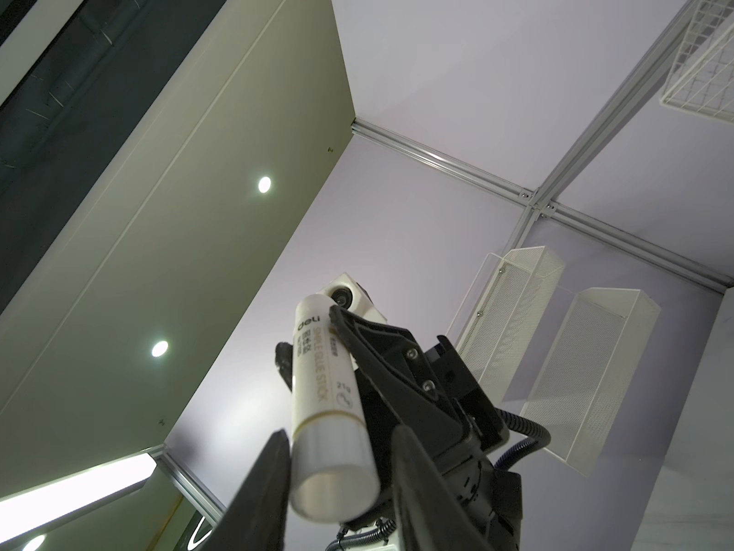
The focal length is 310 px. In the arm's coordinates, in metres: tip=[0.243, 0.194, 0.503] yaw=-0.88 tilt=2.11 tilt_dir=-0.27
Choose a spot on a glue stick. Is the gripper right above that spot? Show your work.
Glue stick: pixel (322, 382)
Where the gripper would land: (340, 445)
Offset right in the image: about 0.011 m, ignoring height (the point only appears left of the landing spot because of the viewpoint)
Offset up in the image: about 0.000 m
Image right, in the arm's axes = (cos(yaw), sin(yaw)) = (cos(-0.88), sin(-0.88)) = (0.637, -0.771)
Image up, in the arm's axes = (-sin(yaw), cos(yaw)) = (0.771, 0.637)
Move = offset right * image right + offset up * image up = 0.011 * (0.637, -0.771) + 0.000 * (0.771, 0.637) = (0.007, -0.008) m
New position = tip + move = (0.243, 0.194) + (0.007, -0.008) = (0.250, 0.186) m
Distance to move = sqrt(0.007^2 + (-0.008)^2) = 0.011 m
Lined up (within 0.02 m)? 0.011 < 0.02, so yes
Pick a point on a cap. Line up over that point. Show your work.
Cap: pixel (331, 476)
Where the gripper would land: (340, 445)
Offset right in the image: about -0.008 m
Offset up in the image: about -0.010 m
Image right, in the arm's axes = (cos(yaw), sin(yaw)) = (cos(-0.88), sin(-0.88)) = (0.637, -0.771)
Image up, in the arm's axes = (-sin(yaw), cos(yaw)) = (0.771, 0.637)
Move = offset right * image right + offset up * image up = -0.008 * (0.637, -0.771) + (-0.010) * (0.771, 0.637) = (-0.013, 0.000) m
New position = tip + move = (0.243, 0.194) + (-0.013, 0.000) = (0.230, 0.194) m
Distance to move = sqrt((-0.013)^2 + 0.000^2) = 0.013 m
Lined up already (within 0.02 m)? 0.013 < 0.02, so yes
